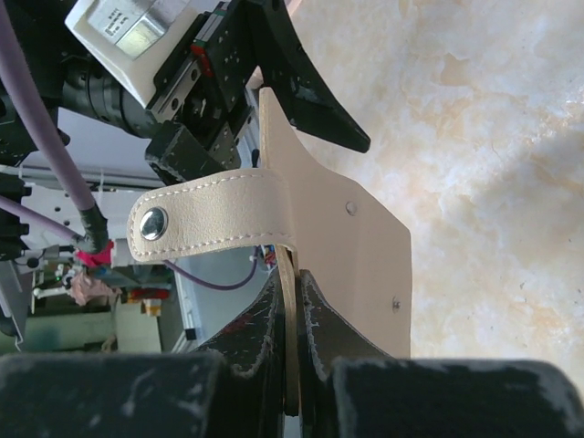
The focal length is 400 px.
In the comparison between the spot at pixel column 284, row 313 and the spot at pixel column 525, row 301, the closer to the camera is the spot at pixel column 284, row 313.
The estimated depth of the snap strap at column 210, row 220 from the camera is 10.5 centimeters.
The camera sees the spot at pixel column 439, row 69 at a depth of 38.2 centimeters.
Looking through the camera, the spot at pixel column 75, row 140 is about 75.5 centimeters away.
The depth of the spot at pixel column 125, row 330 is 476.1 centimeters.
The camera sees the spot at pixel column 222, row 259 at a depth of 83.0 centimeters.
